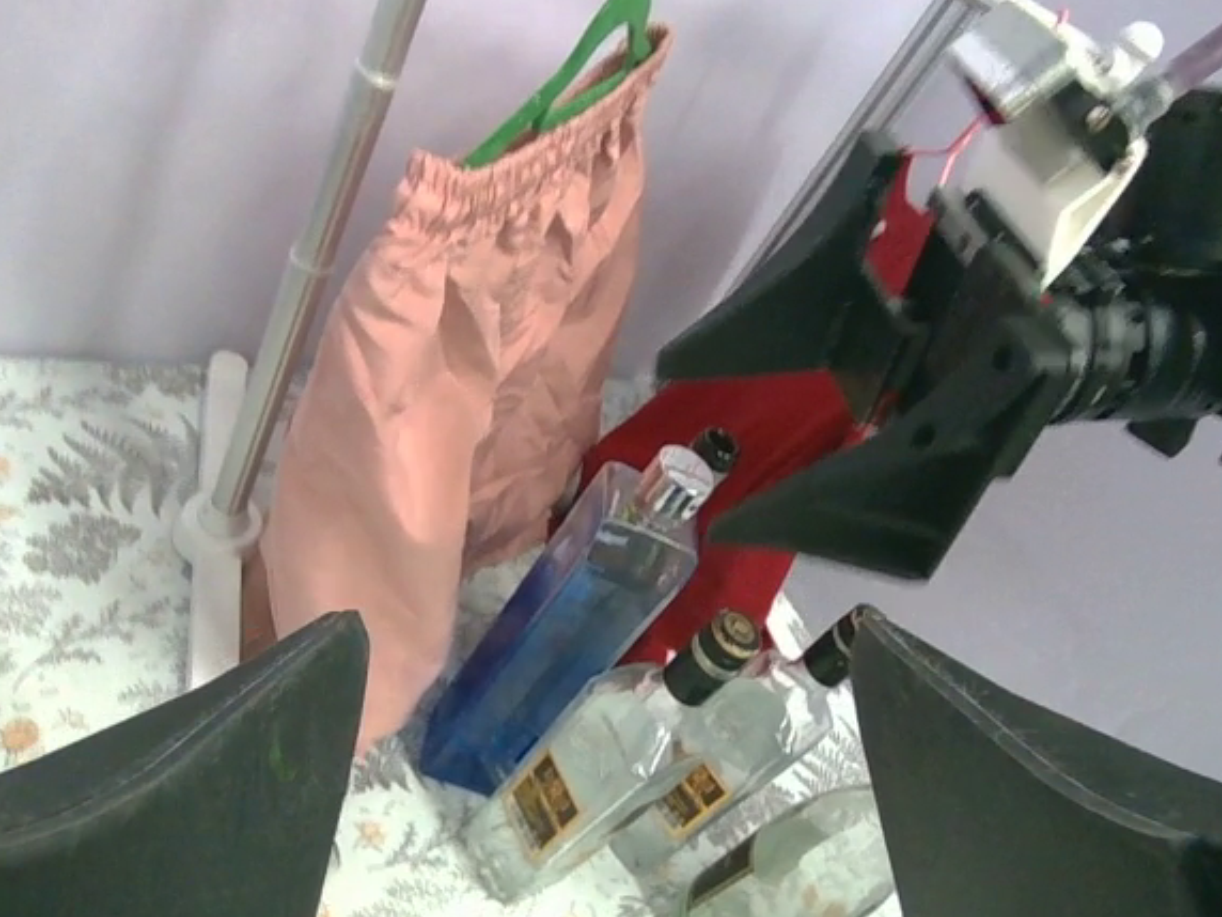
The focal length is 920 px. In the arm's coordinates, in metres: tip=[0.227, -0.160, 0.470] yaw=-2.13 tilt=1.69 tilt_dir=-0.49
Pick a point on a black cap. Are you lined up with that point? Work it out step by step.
Black cap: pixel (725, 646)
Going straight down, the gripper lands: below the picture
Error right in the picture ≈ 0.162 m
Error up in the picture ≈ 0.201 m
Picture right, in the arm's axes = (cos(yaw), sin(yaw)) = (cos(-2.13), sin(-2.13)) = (-0.531, -0.848)
Picture up, in the arm's axes = (-sin(yaw), cos(yaw)) = (0.848, -0.531)
Move = error right × picture right + error up × picture up = 0.162 × (-0.531, -0.848) + 0.201 × (0.848, -0.531) = (0.084, -0.244) m
Goal = tip + move = (0.227, -0.160) + (0.084, -0.244) = (0.311, -0.404) m
Distance to move = √(0.084² + (-0.244)²) = 0.258 m
Lined up (within 0.02 m)? 0.258 ≥ 0.02, so no
